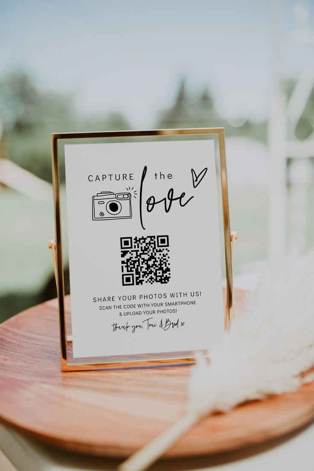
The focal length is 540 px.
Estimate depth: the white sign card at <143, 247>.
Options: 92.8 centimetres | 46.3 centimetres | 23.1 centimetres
46.3 centimetres
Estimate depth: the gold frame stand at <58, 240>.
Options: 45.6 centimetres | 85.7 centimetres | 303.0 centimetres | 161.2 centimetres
45.6 centimetres
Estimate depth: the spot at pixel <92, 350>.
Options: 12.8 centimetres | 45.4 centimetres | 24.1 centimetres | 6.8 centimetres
45.4 centimetres
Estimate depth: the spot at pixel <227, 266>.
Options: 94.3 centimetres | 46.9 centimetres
46.9 centimetres
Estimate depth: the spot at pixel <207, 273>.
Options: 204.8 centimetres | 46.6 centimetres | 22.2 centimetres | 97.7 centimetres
46.6 centimetres
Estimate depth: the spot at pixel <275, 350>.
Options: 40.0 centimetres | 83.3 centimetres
40.0 centimetres
